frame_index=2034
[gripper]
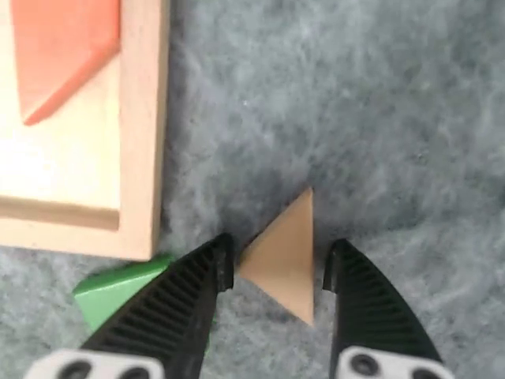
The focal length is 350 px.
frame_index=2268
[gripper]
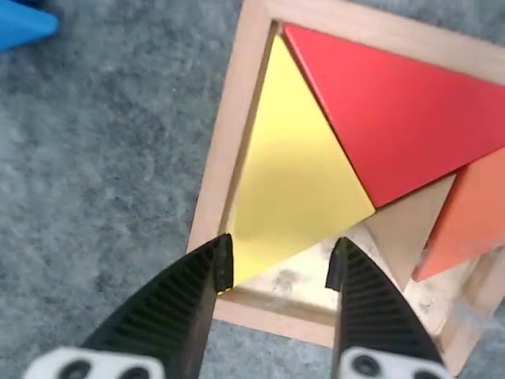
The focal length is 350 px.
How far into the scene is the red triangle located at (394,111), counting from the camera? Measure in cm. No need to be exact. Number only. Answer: 11
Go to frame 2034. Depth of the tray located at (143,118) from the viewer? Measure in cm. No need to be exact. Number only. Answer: 10
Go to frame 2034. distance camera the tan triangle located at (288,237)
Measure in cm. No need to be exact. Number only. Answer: 11
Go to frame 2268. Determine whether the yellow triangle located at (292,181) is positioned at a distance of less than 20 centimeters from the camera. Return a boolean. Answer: true
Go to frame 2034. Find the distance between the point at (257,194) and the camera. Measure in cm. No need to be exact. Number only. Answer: 11
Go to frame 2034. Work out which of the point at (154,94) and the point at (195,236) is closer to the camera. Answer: point at (154,94)
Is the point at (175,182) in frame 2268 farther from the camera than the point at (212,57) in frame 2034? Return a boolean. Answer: true
